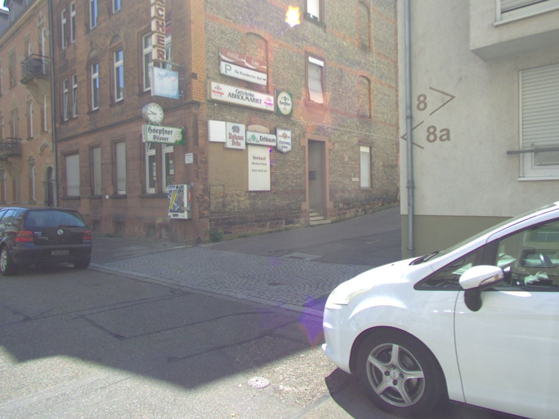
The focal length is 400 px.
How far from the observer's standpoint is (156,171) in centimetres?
1563

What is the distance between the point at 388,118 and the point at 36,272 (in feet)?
58.5

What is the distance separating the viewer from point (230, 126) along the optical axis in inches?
503

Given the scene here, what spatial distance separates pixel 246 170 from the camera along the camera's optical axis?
13462mm

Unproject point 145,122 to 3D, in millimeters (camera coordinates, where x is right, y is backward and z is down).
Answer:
(-4664, -13610, -2936)

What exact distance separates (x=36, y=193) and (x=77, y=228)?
51.6 ft

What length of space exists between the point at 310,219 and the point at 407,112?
9300mm

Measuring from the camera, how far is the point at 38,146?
2070cm

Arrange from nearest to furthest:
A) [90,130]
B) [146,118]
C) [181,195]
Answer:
[146,118], [181,195], [90,130]

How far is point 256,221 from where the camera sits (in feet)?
45.5

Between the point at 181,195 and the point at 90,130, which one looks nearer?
the point at 181,195

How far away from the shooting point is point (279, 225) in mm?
14747

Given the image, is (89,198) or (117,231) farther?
(89,198)

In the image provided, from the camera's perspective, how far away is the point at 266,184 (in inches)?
561

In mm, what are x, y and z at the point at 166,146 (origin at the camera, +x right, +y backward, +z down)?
(-3879, -13505, -2122)

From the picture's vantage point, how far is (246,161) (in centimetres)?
1347

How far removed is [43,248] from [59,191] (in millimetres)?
12728

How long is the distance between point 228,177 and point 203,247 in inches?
98.7

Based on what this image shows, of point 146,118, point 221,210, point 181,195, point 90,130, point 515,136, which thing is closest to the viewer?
point 515,136

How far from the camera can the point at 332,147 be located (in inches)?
682

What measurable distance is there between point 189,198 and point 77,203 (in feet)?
28.4

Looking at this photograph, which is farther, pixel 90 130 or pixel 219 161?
pixel 90 130

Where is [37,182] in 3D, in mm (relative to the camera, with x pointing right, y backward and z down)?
(-13311, -21393, -1457)
